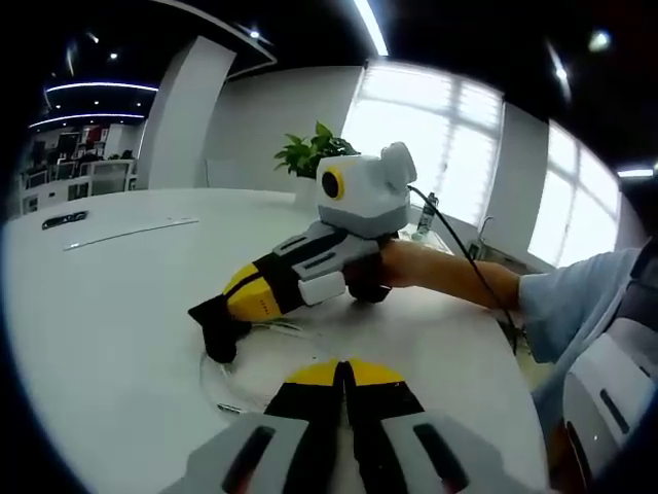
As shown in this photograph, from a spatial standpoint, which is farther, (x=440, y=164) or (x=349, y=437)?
(x=440, y=164)

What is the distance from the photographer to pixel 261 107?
214.6cm

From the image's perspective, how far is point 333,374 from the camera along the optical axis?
0.093 m

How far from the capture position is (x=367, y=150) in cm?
197.4

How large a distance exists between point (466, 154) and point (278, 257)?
87.68 inches

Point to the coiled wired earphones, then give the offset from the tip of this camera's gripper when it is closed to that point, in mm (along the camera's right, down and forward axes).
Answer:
(239,362), offset (-63, 17, -4)

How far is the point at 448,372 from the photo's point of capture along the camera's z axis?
0.507 ft

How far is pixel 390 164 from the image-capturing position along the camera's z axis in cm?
15.8

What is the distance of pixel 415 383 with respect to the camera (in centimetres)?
13.8

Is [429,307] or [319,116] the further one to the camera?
[319,116]

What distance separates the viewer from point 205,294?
0.175 m

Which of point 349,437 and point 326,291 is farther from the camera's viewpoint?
point 326,291

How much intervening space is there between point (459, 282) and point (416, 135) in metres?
2.098

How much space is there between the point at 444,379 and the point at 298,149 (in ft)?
2.804

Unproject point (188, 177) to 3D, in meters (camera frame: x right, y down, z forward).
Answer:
(-1.783, -0.970, 1.976)

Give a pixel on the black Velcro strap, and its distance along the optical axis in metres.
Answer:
(216, 341), 0.112 metres

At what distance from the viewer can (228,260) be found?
0.837 feet

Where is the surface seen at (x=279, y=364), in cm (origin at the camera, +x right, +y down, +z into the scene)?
(-4.1, 7.1, 13.0)

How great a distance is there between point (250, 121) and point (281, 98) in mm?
512
